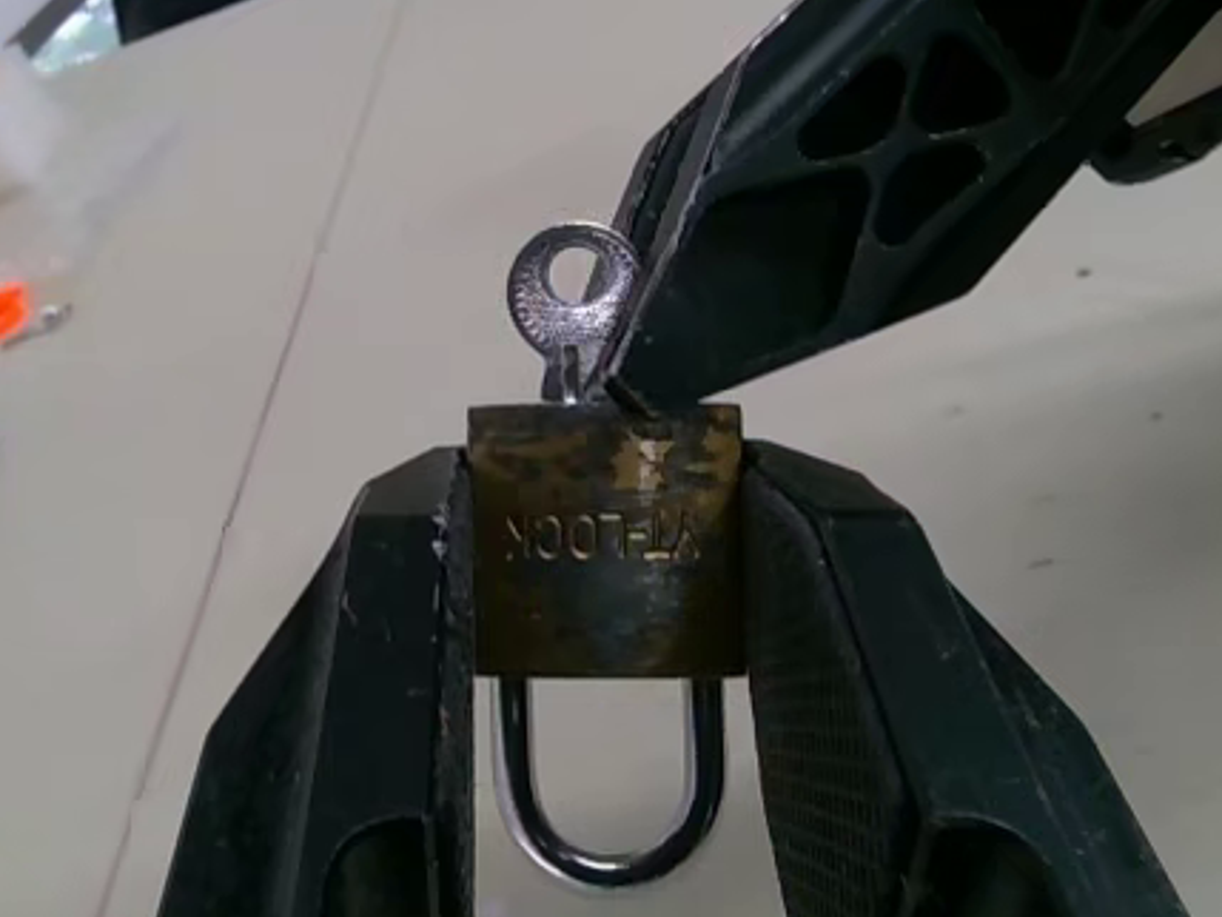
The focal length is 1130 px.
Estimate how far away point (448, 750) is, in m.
0.064
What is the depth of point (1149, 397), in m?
0.223
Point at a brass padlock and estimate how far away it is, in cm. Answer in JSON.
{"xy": [605, 505], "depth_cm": 9.5}
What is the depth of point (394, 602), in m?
0.071
